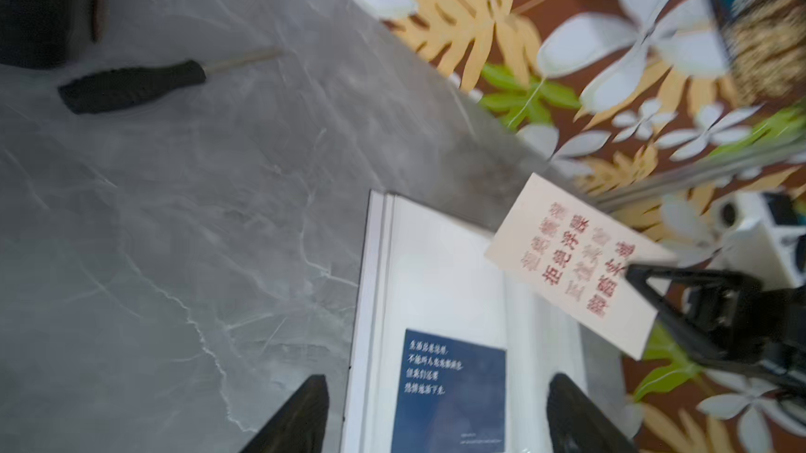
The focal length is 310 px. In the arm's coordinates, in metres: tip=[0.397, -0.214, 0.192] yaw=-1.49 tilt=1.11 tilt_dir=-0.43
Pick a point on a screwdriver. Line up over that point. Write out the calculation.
Screwdriver: at (109, 90)
Spot straight below the gripper: (252, 382)
Error right in the image: about -0.114 m
Error up in the image: about 0.147 m
Image right, in the arm's axes = (cos(yaw), sin(yaw)) = (cos(-1.49), sin(-1.49)) = (0.081, -0.997)
Image up, in the arm's axes = (-sin(yaw), cos(yaw)) = (0.997, 0.081)
Move = error right * image right + error up * image up = -0.114 * (0.081, -0.997) + 0.147 * (0.997, 0.081) = (0.137, 0.126) m
Target = tip + move = (0.397, -0.214) + (0.137, 0.126) = (0.534, -0.088) m
Length of the move = sqrt(0.137^2 + 0.126^2) = 0.186 m
Lined up before moving (within 0.02 m)? 0.186 >= 0.02, so no
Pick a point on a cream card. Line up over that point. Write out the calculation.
Cream card: at (561, 246)
Spot straight below the gripper: (252, 382)
Error right in the image: about 0.189 m
Error up in the image: about 0.099 m
Image right, in the arm's axes = (cos(yaw), sin(yaw)) = (cos(-1.49), sin(-1.49)) = (0.081, -0.997)
Image up, in the arm's axes = (-sin(yaw), cos(yaw)) = (0.997, 0.081)
Move = error right * image right + error up * image up = 0.189 * (0.081, -0.997) + 0.099 * (0.997, 0.081) = (0.114, -0.180) m
Target = tip + move = (0.397, -0.214) + (0.114, -0.180) = (0.511, -0.394) m
Length of the move = sqrt(0.114^2 + (-0.180)^2) = 0.213 m
Lined up before moving (within 0.02 m)? 0.213 >= 0.02, so no
